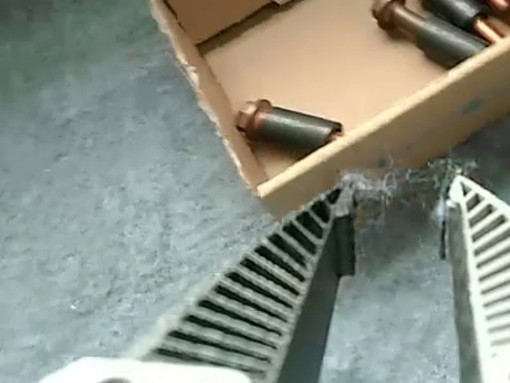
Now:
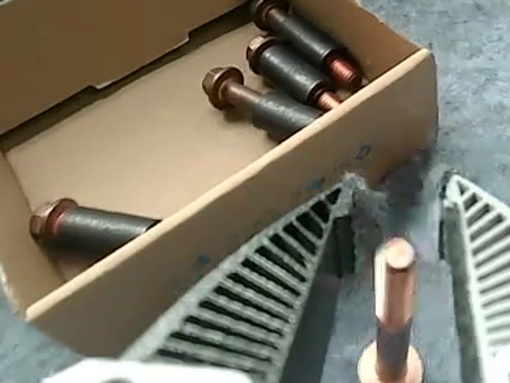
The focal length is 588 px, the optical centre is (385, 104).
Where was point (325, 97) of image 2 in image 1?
[480, 23]
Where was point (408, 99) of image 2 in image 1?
out of view
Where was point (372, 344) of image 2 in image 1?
out of view
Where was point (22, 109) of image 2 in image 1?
[225, 17]
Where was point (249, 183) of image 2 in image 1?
[422, 103]
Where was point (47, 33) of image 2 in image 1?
out of view
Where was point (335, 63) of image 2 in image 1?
out of view
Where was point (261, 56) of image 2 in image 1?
out of view
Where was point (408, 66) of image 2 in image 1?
out of view
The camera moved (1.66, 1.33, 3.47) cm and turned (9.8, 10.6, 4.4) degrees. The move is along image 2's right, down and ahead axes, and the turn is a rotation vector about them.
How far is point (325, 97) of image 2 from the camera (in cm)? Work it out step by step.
Same point in image 1: (480, 23)
Lens distortion: small
With the camera's turn undone = (480, 23) rotated by (-9.8, -10.6, -4.4) degrees = (367, 122)
Parallax in x = 367 - 325 = 42 px
Pixels from centre = 367 - 385 = -18 px
Depth = (focal length * move right - pixels from centre * move ahead) / parallax = (588 * 1.66 - (-18) * 3.47) / 42 = (976.08 - (-62.46)) / 42 = 1038.54 / 42 = 24.7 cm
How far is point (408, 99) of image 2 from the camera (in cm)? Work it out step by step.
Same point in image 1: out of view, so can't triangulate
Estimated depth ~ 21.8 cm
